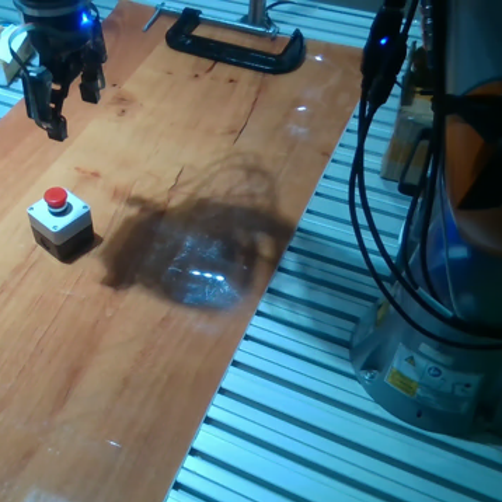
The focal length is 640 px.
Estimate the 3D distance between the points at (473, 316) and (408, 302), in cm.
6.7
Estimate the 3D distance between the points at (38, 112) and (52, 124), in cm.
2.8
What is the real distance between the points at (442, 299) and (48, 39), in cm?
50.9
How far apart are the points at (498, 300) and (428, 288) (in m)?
0.066
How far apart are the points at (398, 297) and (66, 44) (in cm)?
46.7
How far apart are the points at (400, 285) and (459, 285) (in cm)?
6.5
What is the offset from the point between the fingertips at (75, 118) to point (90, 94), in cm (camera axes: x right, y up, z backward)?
1.8, 3.6, -1.8
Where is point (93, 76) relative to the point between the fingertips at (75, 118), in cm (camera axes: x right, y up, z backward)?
2.5, 5.4, 0.6
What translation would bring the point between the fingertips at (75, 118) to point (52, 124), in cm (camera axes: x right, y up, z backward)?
-2.0, -1.9, 5.7
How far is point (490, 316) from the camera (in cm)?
65.0
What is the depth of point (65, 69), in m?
0.764
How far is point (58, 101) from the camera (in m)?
0.774
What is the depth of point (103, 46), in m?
0.827
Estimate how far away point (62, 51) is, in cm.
73.3
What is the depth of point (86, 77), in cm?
84.6
